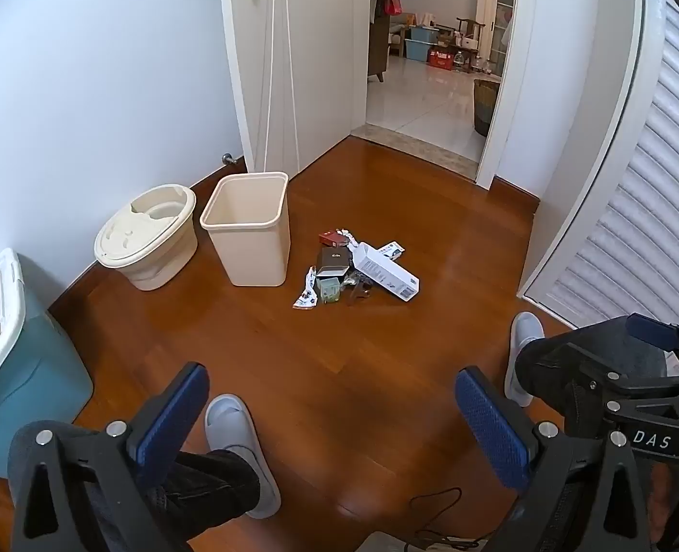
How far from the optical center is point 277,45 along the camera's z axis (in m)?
0.757

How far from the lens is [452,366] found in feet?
2.318

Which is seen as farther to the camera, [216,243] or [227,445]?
[216,243]

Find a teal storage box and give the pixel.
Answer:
(21, 370)

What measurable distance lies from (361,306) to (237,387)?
395mm

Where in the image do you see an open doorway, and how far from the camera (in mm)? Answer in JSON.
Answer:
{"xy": [431, 75], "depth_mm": 3146}

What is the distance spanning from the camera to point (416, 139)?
64.29 inches

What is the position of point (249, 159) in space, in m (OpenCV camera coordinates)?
(-0.315, -0.413, 0.966)

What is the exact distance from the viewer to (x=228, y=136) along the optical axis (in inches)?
44.53

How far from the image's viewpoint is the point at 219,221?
0.783 meters

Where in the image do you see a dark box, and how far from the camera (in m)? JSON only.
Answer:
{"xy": [332, 262], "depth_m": 0.847}

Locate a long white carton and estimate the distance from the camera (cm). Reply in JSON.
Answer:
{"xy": [386, 271], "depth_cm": 77.8}

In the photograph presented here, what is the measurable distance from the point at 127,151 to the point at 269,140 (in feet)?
1.707

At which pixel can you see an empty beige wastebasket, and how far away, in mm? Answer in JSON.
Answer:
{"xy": [249, 227], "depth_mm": 672}

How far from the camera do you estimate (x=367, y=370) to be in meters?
0.698

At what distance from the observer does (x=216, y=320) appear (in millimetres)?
779

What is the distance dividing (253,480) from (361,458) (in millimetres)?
240

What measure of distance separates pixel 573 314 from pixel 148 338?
132.5cm

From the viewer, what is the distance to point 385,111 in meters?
1.945

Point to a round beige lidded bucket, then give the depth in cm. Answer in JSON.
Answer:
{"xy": [147, 235], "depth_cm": 72.8}

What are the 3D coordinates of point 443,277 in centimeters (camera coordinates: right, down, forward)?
(32.9, 0.4, 90.9)

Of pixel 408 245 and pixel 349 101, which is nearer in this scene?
pixel 408 245
